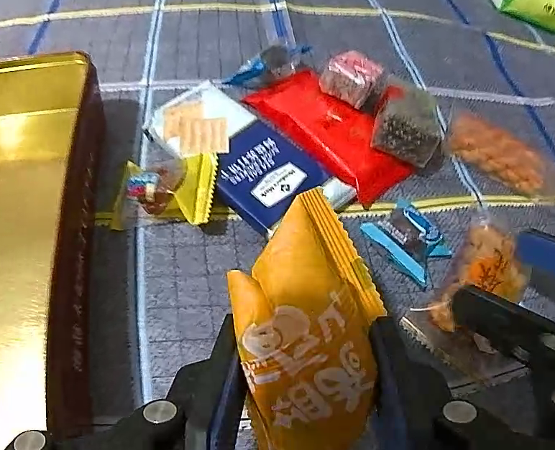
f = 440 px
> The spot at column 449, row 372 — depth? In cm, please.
20.2
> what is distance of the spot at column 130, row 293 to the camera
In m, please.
0.209
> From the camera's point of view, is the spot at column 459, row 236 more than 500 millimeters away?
No.
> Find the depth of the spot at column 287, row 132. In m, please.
0.271
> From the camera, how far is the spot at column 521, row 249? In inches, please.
7.9
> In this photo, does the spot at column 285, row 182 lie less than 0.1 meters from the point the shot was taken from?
No.
